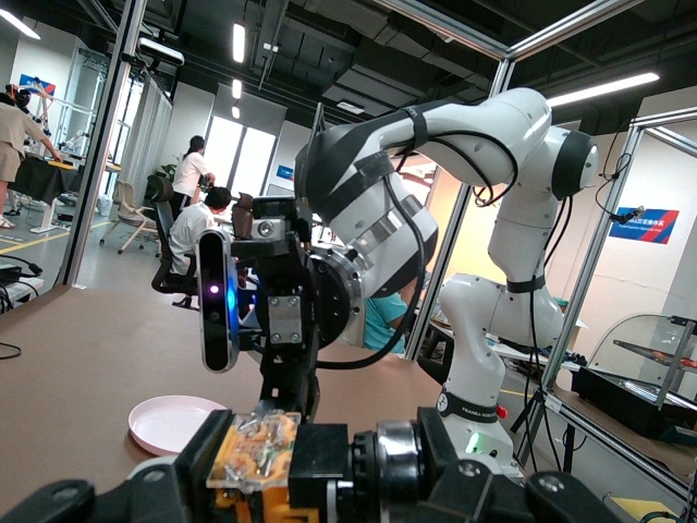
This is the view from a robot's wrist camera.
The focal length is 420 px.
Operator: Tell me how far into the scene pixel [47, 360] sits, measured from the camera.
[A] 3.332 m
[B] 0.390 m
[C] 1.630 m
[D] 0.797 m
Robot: D
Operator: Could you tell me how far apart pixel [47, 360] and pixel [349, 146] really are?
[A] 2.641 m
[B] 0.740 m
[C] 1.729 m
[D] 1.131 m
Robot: B
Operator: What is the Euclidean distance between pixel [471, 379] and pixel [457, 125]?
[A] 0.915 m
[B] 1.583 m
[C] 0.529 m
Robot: C
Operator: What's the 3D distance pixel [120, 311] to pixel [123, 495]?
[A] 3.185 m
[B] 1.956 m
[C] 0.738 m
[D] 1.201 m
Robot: D
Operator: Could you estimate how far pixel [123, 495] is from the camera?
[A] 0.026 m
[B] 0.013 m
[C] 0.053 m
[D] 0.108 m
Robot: D
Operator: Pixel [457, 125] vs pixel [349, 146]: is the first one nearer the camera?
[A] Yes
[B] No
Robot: B
